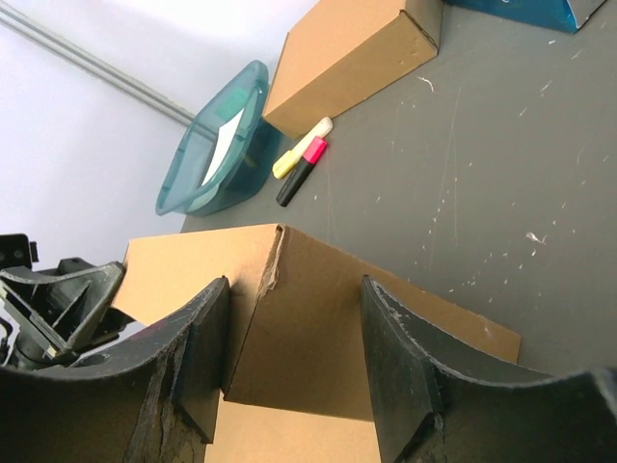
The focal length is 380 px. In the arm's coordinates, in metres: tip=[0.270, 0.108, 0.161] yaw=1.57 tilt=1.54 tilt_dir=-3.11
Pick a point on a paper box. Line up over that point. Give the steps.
Paper box: at (350, 47)
Where the gripper would land: (299, 286)
Offset right in the picture ≈ -0.025 m (as if seen from straight overhead; perspective puts the point's pixel right of the landing spot)
Offset up in the picture ≈ 0.347 m
Picture right, in the arm's axes = (cos(yaw), sin(yaw)) = (cos(1.57), sin(1.57)) = (0.001, 1.000)
Picture up, in the arm's axes = (-sin(yaw), cos(yaw)) = (-1.000, 0.001)
Move = offset right * picture right + offset up * picture up = -0.025 * (0.001, 1.000) + 0.347 * (-1.000, 0.001) = (-0.347, -0.025) m
New position = tip + move = (0.270, 0.108) + (-0.347, -0.025) = (-0.077, 0.083) m
Length of the move = sqrt((-0.347)^2 + (-0.025)^2) = 0.348 m
Lined up before moving (within 0.02 m)? 0.348 >= 0.02, so no
